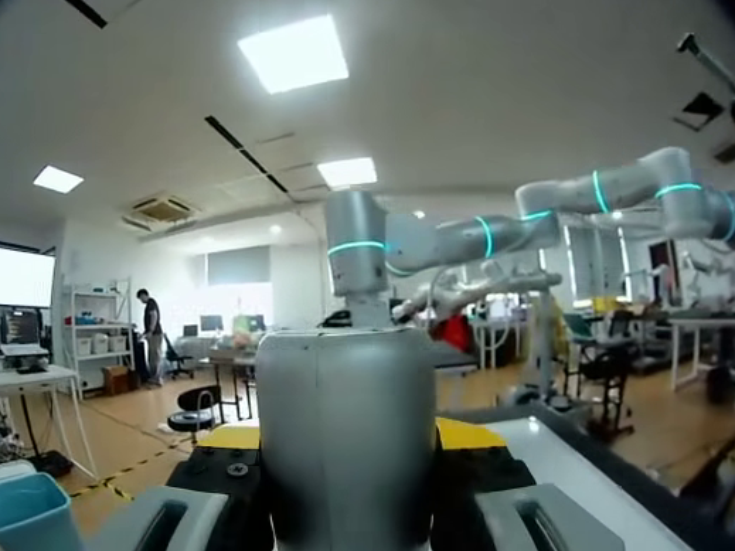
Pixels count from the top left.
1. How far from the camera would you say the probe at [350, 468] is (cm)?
6.4
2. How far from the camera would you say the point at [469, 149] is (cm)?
286.0
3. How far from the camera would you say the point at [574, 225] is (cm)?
419.3
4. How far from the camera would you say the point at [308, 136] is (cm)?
252.3
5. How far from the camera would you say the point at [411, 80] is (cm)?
185.7
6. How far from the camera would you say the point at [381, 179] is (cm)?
355.3
